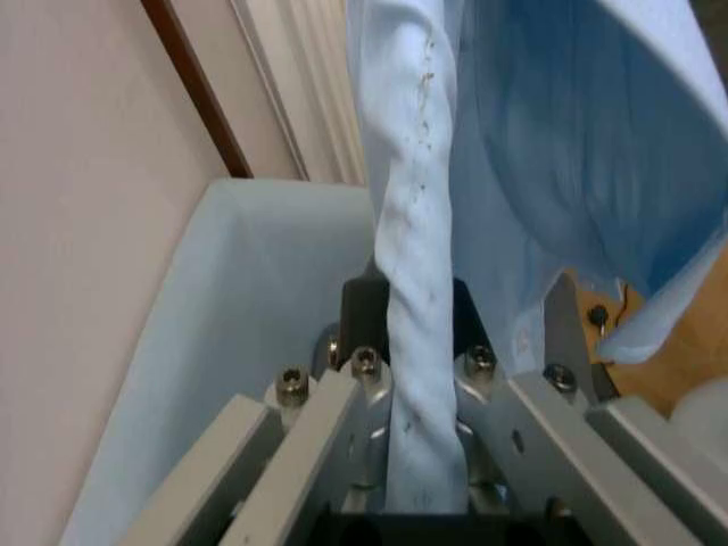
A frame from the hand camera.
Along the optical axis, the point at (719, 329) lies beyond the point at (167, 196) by three hundred eighty-two millimetres.
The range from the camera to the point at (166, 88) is six hundred ninety-seven millimetres.
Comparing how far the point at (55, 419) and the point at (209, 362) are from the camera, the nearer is the point at (55, 419).
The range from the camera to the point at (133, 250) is five hundred sixty-one millimetres.
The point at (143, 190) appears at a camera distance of five hundred ninety-nine millimetres.
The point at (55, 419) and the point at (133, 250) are two hundred five millimetres apart.
